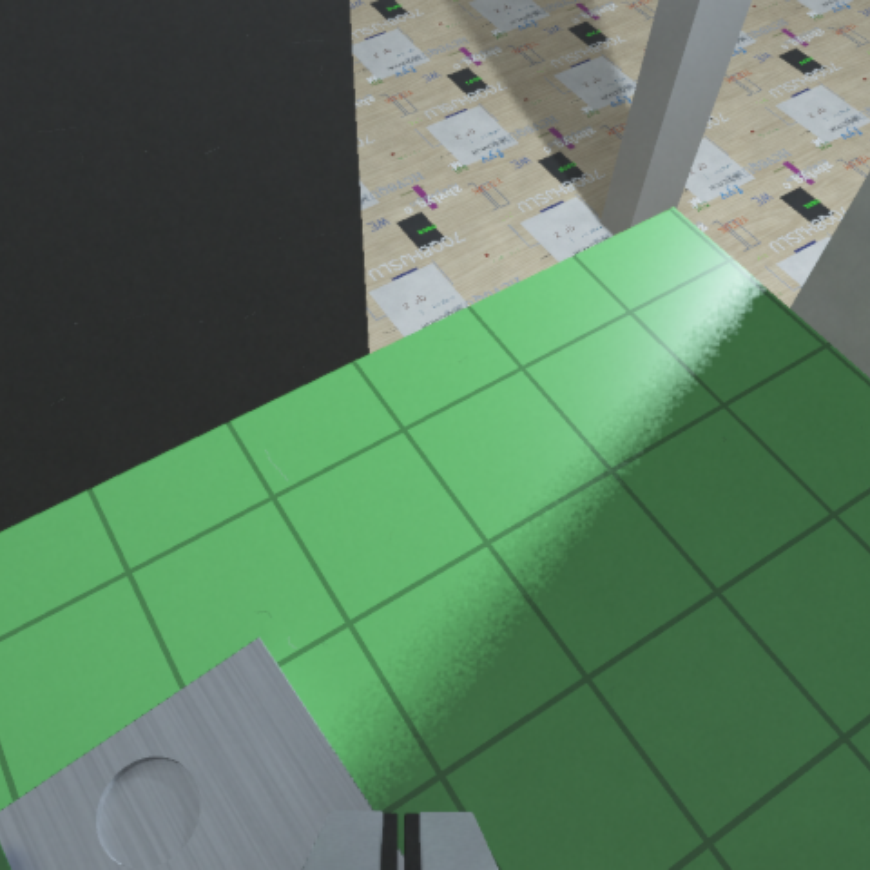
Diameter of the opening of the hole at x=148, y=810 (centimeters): 3 cm
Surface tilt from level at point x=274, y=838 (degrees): 0°
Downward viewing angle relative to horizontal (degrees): 57°
